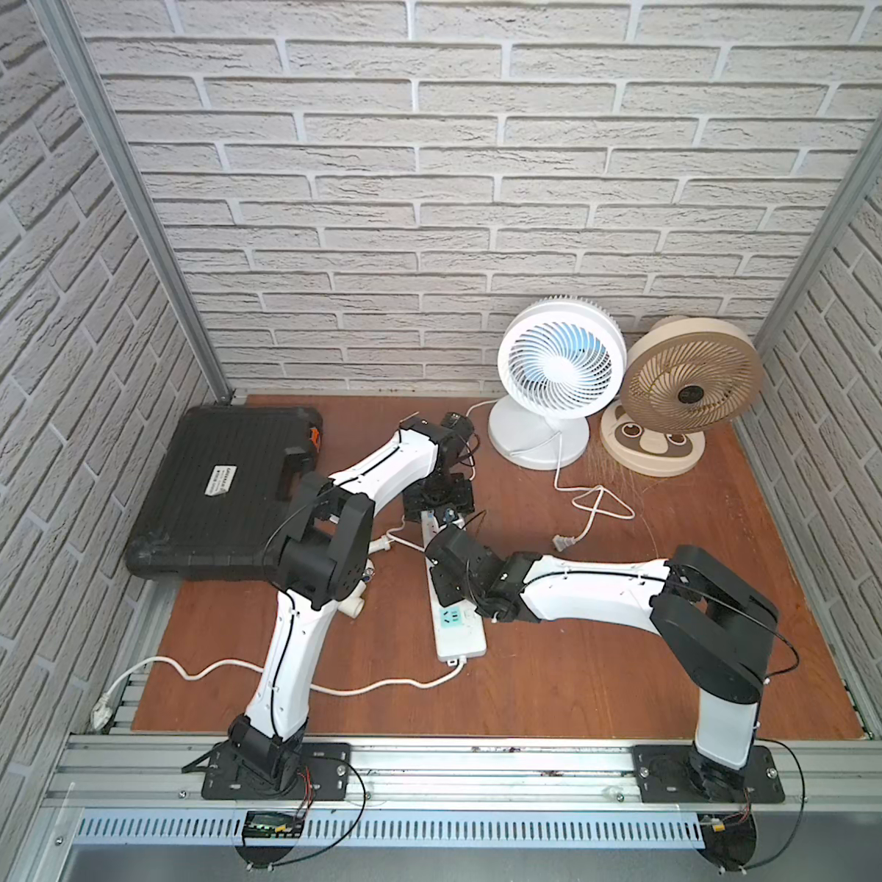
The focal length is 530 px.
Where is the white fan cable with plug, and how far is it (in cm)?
(594, 500), 92.8 cm
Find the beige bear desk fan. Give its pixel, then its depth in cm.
(684, 378), 91.9 cm
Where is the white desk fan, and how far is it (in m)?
(560, 361), 0.905 m
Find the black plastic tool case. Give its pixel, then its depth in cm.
(228, 482), 98.1 cm
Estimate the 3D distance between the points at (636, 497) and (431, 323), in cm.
55.0
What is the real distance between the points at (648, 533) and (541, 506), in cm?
20.6
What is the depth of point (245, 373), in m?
1.228
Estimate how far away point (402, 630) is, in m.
0.891
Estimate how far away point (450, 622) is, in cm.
86.5
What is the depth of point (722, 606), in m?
0.522
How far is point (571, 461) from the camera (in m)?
1.107
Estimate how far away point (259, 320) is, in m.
1.111
